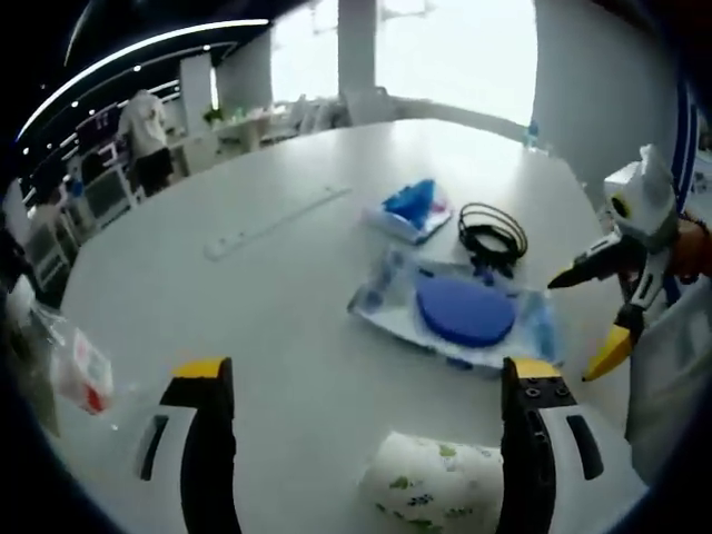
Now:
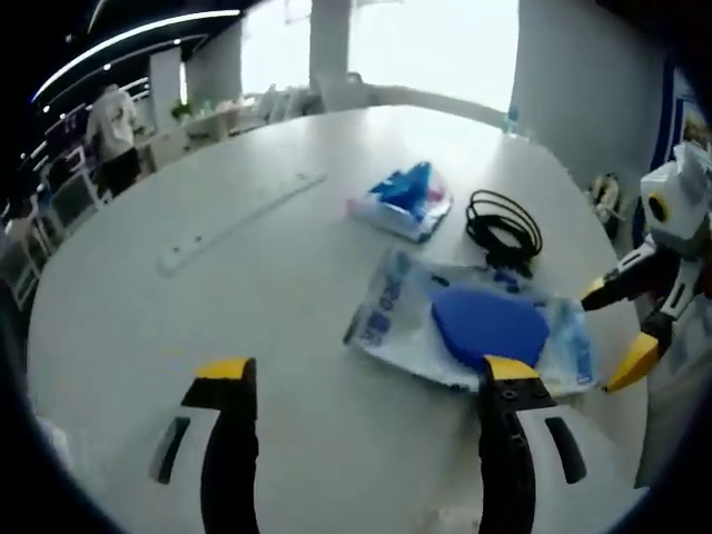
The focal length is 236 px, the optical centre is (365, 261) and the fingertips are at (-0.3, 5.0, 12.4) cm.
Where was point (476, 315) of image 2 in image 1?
[452, 299]
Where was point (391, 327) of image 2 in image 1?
[383, 303]
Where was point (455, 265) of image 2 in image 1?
[442, 262]
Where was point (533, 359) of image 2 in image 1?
[498, 337]
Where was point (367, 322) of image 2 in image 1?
[365, 297]
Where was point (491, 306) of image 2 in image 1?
[467, 295]
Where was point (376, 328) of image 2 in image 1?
[371, 302]
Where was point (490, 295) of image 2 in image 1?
[467, 286]
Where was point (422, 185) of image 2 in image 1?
[426, 198]
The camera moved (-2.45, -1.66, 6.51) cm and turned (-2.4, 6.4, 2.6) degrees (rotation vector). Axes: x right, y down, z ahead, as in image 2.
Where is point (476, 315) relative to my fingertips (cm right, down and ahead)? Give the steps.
Same point in image 1: (452, 299)
Lens distortion: too large to triangulate
Depth ≈ 16.6 cm
Right of the camera ≈ 8.7 cm
Down from the camera ≈ 4.2 cm
Offset = (right, down, depth) − fingertips = (8.7, 4.2, 16.6) − (-0.3, 5.0, 12.4) = (9.0, -0.8, 4.2) cm
Between the fingers? no
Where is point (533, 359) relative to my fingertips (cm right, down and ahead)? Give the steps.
Same point in image 1: (498, 337)
Lens distortion: too large to triangulate
Depth ≈ 13.2 cm
Right of the camera ≈ 12.6 cm
Down from the camera ≈ 7.4 cm
Offset = (right, down, depth) − fingertips = (12.6, 7.4, 13.2) − (-0.3, 5.0, 12.4) = (12.9, 2.4, 0.8) cm
Between the fingers? no
